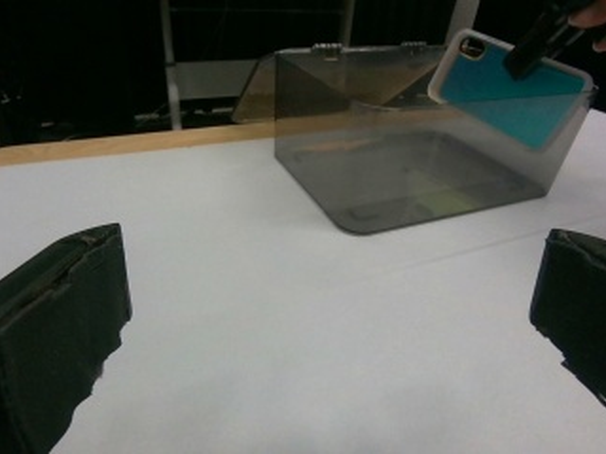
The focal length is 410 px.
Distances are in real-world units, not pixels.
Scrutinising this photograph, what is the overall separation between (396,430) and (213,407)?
8.6cm

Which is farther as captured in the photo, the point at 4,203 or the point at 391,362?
the point at 4,203

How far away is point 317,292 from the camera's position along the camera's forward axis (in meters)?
0.260

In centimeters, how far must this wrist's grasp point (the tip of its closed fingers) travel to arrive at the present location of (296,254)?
17.6

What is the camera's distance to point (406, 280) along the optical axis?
0.899ft

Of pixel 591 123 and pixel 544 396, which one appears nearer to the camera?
pixel 544 396

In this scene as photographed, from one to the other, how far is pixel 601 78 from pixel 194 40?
144.6 cm

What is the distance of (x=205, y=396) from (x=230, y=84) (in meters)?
1.739

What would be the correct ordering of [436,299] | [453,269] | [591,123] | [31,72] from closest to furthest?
[436,299]
[453,269]
[591,123]
[31,72]

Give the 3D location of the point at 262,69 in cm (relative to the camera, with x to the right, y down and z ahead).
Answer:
(-4.0, -15.5, 40.3)

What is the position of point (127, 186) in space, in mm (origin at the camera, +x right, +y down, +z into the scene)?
(-150, -35, 348)

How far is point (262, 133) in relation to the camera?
48.4cm

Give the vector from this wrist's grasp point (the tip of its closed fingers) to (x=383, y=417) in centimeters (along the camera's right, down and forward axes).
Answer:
(3.1, 8.2, 8.0)

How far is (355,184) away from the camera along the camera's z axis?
0.947 ft

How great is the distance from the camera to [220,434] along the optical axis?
18.1cm

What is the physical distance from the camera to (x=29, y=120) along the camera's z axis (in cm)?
168.3

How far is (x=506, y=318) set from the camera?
0.253 meters

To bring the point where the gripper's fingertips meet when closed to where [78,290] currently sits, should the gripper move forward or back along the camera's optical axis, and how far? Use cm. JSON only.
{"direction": "back", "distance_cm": 4.5}

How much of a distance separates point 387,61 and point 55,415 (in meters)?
0.438

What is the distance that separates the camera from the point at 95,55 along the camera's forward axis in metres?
1.495

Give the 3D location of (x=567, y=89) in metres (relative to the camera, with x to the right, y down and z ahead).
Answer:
(0.227, -0.118, 0.358)

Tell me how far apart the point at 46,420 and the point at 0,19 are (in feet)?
6.519

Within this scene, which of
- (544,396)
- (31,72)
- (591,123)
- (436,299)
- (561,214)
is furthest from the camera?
(31,72)

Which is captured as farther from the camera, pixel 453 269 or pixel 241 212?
pixel 241 212

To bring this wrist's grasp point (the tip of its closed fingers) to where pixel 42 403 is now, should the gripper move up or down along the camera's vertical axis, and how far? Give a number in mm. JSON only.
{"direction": "down", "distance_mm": 19}

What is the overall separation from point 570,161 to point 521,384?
345 millimetres

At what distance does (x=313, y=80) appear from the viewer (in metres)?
0.305
